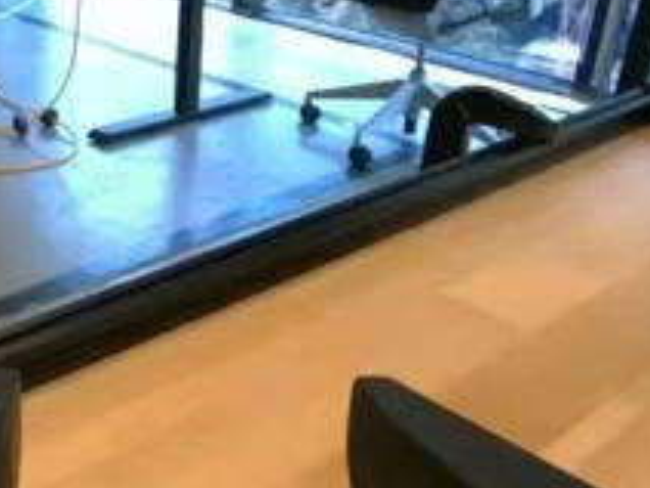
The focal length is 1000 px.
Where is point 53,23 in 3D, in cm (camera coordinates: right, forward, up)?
(-114.9, 409.9, 94.4)

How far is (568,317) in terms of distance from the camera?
498 millimetres

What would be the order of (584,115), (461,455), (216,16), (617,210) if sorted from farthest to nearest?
(216,16)
(584,115)
(617,210)
(461,455)

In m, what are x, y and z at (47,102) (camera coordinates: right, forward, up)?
(-0.925, 3.225, 0.475)

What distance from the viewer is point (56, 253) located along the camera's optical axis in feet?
7.594

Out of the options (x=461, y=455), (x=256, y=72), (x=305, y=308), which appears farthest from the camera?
(x=256, y=72)

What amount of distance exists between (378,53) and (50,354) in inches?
140.09

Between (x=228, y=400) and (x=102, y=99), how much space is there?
10.010 feet

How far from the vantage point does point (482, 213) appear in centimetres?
59.8

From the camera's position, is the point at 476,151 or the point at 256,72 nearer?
the point at 476,151

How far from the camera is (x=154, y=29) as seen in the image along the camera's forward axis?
408.3cm

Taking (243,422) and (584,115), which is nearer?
(243,422)

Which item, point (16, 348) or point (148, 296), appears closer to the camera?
point (16, 348)

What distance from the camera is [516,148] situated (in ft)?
2.166

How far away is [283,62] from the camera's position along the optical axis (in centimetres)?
378.9

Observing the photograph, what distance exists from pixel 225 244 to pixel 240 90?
3064 millimetres

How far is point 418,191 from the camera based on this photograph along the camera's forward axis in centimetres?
58.1

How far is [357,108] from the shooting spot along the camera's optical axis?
339.4 centimetres

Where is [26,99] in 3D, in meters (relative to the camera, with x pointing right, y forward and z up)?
(-1.004, 3.235, 0.489)

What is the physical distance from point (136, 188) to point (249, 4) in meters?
1.834

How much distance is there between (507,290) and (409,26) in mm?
2560

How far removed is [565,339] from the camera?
0.479 meters

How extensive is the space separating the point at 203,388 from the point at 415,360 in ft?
0.315
